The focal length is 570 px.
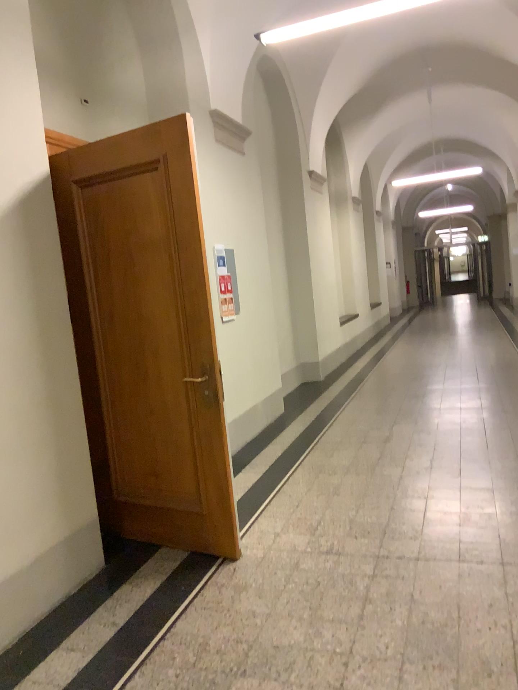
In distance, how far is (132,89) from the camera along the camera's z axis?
15.0 ft

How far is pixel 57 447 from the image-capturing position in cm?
289

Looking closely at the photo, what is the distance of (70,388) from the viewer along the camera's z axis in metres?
3.03

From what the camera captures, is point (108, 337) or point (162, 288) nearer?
point (162, 288)

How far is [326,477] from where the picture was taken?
4141mm

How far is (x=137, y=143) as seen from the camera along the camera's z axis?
3082mm

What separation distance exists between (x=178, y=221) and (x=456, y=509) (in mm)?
2310

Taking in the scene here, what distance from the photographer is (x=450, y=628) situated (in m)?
2.31

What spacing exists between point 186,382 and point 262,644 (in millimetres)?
1344

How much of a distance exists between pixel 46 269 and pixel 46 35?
1.71m

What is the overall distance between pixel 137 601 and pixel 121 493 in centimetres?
91

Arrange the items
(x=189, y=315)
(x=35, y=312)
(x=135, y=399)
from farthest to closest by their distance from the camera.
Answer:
(x=135, y=399) → (x=189, y=315) → (x=35, y=312)

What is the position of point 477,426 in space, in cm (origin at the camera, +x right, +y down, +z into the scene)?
(190, 77, 496)

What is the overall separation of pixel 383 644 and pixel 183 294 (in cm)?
187

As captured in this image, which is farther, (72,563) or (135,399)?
(135,399)

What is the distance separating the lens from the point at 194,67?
4773mm

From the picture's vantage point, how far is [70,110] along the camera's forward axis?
3785 millimetres

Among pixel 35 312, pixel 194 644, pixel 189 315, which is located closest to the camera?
pixel 194 644

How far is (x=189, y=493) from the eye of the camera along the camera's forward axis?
3260 millimetres

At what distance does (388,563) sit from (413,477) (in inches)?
47.4

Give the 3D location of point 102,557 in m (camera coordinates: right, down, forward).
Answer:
(-0.87, 1.24, 3.21)

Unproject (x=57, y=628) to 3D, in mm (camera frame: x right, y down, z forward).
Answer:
(-910, 1315, 2590)

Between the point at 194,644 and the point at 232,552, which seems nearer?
the point at 194,644
